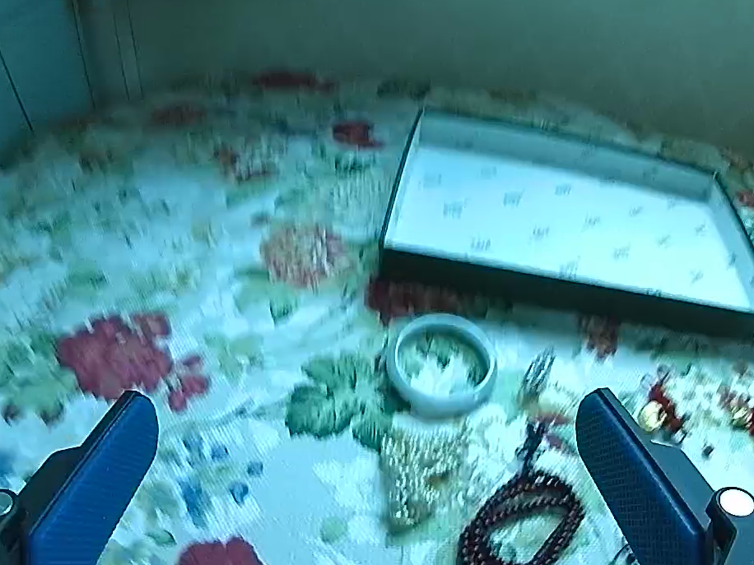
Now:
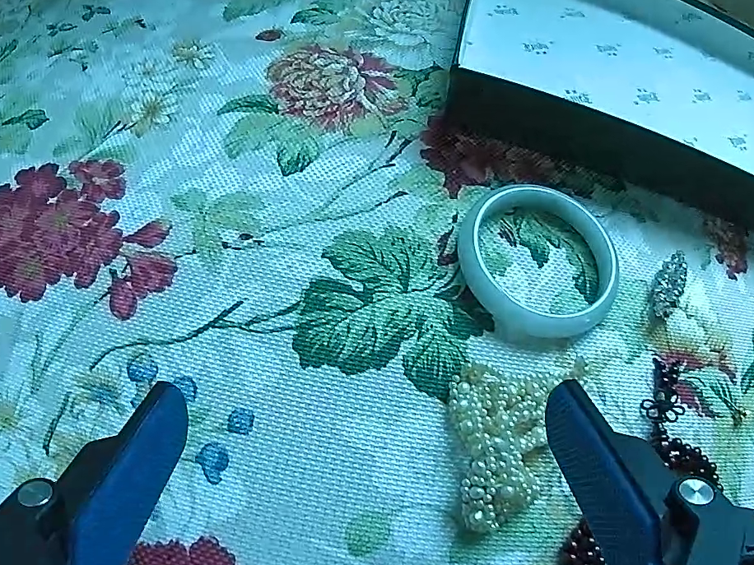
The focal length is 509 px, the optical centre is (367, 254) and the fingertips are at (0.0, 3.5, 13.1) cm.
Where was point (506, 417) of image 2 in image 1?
[415, 458]
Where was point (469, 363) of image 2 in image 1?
[393, 429]
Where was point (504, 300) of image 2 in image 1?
[417, 391]
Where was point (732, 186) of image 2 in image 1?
[597, 296]
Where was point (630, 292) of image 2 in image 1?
[510, 379]
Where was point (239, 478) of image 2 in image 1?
[255, 500]
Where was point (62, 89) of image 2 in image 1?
[114, 257]
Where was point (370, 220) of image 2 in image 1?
[331, 347]
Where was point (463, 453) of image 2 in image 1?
[390, 481]
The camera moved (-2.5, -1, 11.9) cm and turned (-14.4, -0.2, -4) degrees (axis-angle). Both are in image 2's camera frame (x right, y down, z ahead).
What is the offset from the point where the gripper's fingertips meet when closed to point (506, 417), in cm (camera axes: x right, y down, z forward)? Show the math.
Match in image 1: (415, 458)
Lens distortion: too large to triangulate
Depth by eye ≈ 15.6 cm
Right of the camera ≈ 4.6 cm
Down from the camera ≈ 5.3 cm
Offset = (right, down, depth) − fingertips = (4.6, 5.3, 15.6) − (0.0, 3.5, 13.1) = (4.6, 1.8, 2.5) cm
If I closed now, would that point be between the fingertips? no
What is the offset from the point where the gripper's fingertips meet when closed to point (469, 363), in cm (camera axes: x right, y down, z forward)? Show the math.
Match in image 1: (393, 429)
Lens distortion: small
Corrected for the turn = (393, 429) rotated by (14.4, 0.2, 4) degrees = (386, 296)
Shift in x = 386 − 469 = -83 px
Pixels from centre = 386 − 367 = 19 px
Depth = (focal length × move right − pixels from centre × move ahead) / shift = (509 × (-2.5) − 19 × 11.9) / (-83) = (-1272.5 − 226.1) / (-83) = -1498.6 / (-83) = 18.1 cm
Right of the camera = (x − centre x) × depth / focal length = (469 − 367) × 18.1 / 509 = 3.6 cm
Down from the camera = (y − centre y) × depth / focal length = (363 − 254) × 18.1 / 509 = 3.9 cm
Offset = (right, down, depth) − fingertips = (3.6, 3.9, 18.1) − (0.0, 3.5, 13.1) = (3.6, 0.4, 5.0) cm
If I closed now, would that point be between the fingertips? no
